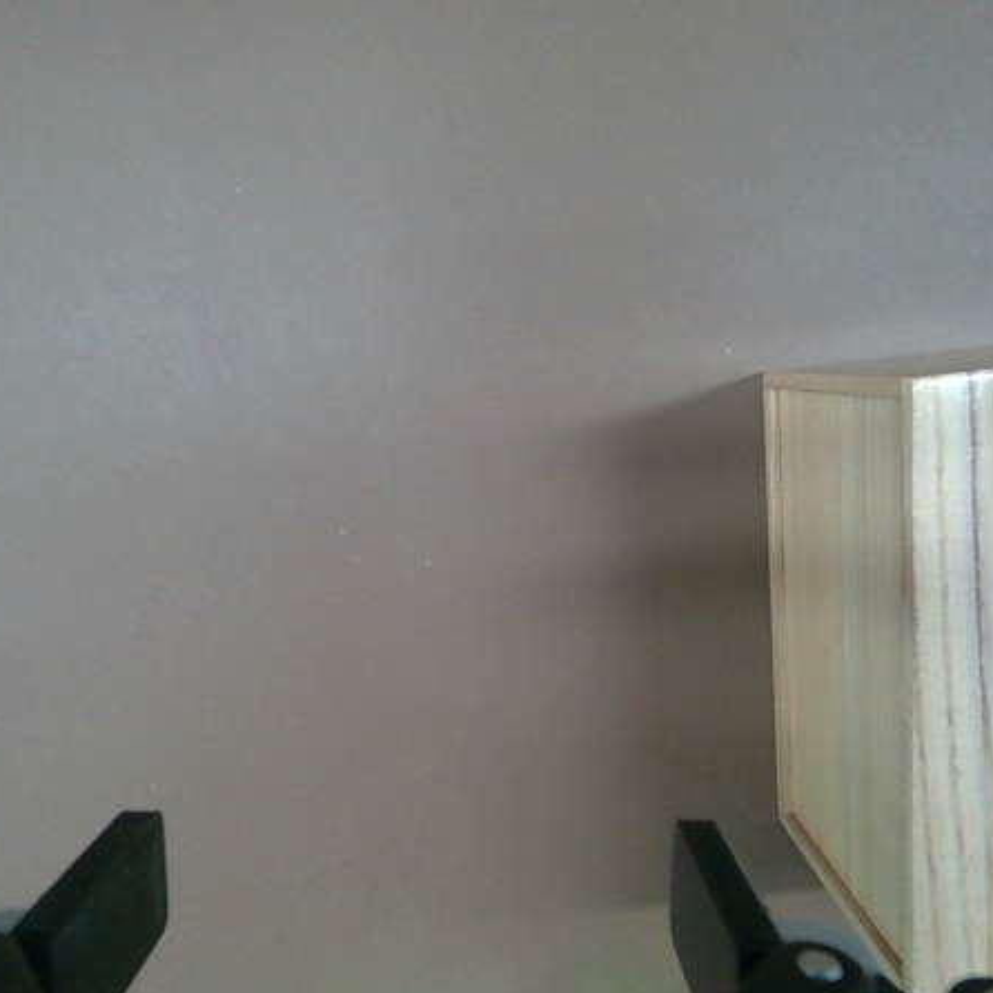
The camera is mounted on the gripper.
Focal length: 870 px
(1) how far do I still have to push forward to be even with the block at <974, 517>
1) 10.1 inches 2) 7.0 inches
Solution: 1
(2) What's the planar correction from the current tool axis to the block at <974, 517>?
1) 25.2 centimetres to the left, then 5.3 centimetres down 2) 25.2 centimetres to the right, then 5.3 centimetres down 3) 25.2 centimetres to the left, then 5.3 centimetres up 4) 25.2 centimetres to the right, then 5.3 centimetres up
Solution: 4
